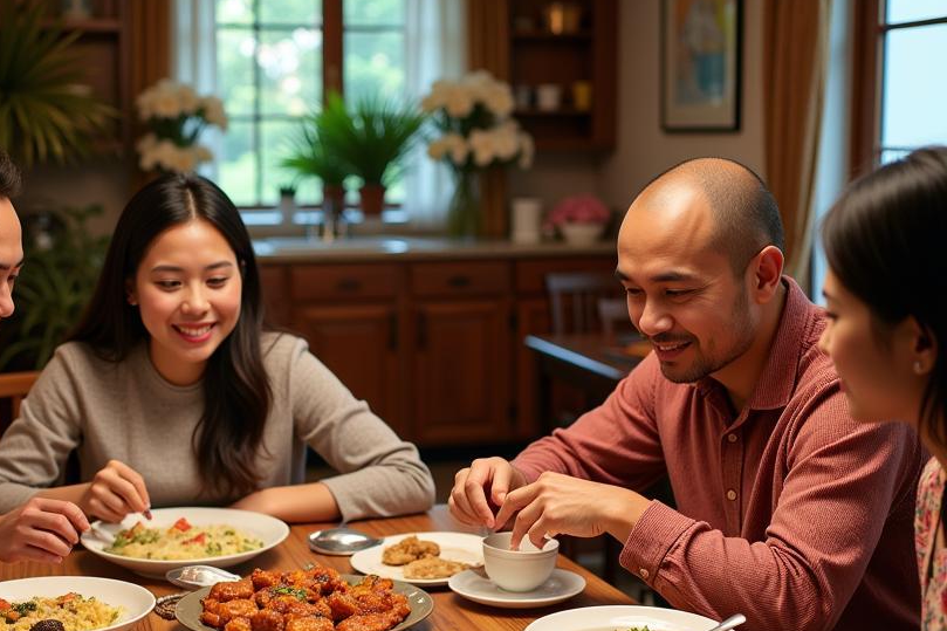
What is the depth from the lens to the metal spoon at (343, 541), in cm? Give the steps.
Edges: (307, 541), (380, 541)
True span across the view ≈ 12.3 cm
Apparent span = 380 - 307 = 73 px
Focal length ≈ 1410 px
Distance = focal length * true span / apparent span = 1410 * 12.3 / 73 = 237.6 cm
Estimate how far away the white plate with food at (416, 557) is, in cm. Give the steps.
Edges: (351, 565), (482, 557)
True span across the view ≈ 21.1 cm
Apparent span = sqrt((482 - 351)^2 + (565 - 557)^2) = 131 px
Distance = focal length * true span / apparent span = 1410 * 21.1 / 131 = 227.1 cm
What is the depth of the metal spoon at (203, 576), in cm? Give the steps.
Edges: (168, 581), (233, 573)
True span across the view ≈ 9.9 cm
Apparent span = sqrt((233 - 168)^2 + (581 - 573)^2) = 65 px
Distance = focal length * true span / apparent span = 1410 * 9.9 / 65 = 214.8 cm
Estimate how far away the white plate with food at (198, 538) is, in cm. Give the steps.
Edges: (88, 552), (288, 526)
True span across the view ≈ 33.4 cm
Apparent span = sqrt((288 - 88)^2 + (552 - 526)^2) = 202 px
Distance = focal length * true span / apparent span = 1410 * 33.4 / 202 = 233.1 cm
